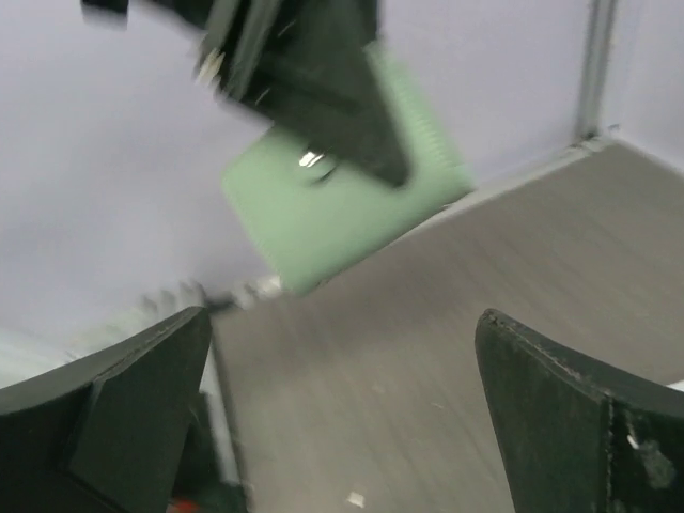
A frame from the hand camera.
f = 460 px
Give the depth of the spot at (664,294) relative to the camera. (Unit: inches) Roughly is fine.
Maybe 20 in.
Judge whether the spot at (350,351) lies more than 10 in away from the camera. (yes/no)
Yes
Is the spot at (80,471) more than 2.1 in from where the picture was taken? (yes/no)
Yes
is the spot at (376,245) more distant from the lens than the spot at (71,44)
(yes/no)
No
how far is it the spot at (71,44) to the spot at (664,294)
(Unit: inches) Roughly is fine.
Around 28 in, point to point.
The spot at (14,30) is how far from the spot at (376,245) in inches? Roughly is fine.
~19 in
I want to know how far the spot at (459,462) is from the camera. (Unit: inches) Roughly is fine.
It's about 18 in away.
What is the distance between the camera and the spot at (14,30) in inches? Roughly is fine.
About 19 in from the camera.
